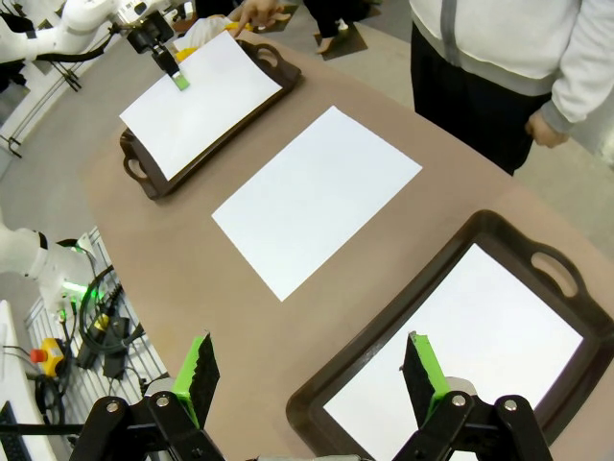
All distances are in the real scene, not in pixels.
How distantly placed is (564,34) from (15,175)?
4157 millimetres

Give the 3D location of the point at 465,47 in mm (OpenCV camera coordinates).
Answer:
(276, -341, 500)

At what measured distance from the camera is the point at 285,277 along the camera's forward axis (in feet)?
1.658

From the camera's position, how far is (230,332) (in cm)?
49.5

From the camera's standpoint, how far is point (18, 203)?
2365mm

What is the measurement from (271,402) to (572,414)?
1.327 ft

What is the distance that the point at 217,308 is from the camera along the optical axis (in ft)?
1.692

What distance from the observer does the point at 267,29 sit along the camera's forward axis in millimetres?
2191

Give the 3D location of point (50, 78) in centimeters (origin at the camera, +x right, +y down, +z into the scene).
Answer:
(-293.2, -184.0, 279.5)

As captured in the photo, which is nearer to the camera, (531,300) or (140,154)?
(531,300)

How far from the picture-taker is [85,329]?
0.722 m

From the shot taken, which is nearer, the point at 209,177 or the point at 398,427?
the point at 398,427

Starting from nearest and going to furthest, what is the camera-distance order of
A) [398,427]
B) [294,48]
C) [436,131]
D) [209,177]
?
1. [398,427]
2. [436,131]
3. [209,177]
4. [294,48]

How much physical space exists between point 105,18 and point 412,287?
74.3 centimetres

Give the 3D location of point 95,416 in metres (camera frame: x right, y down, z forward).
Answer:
(-0.063, 0.052, 0.079)

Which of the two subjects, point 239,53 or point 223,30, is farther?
point 223,30

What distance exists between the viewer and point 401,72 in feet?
5.734

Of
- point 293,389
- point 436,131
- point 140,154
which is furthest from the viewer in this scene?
point 140,154

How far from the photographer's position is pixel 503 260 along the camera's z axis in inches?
16.52

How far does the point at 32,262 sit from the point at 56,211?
1.930 m

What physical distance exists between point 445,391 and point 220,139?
1.994 feet

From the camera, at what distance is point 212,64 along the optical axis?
70.4 cm

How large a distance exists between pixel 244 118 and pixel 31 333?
0.941 meters
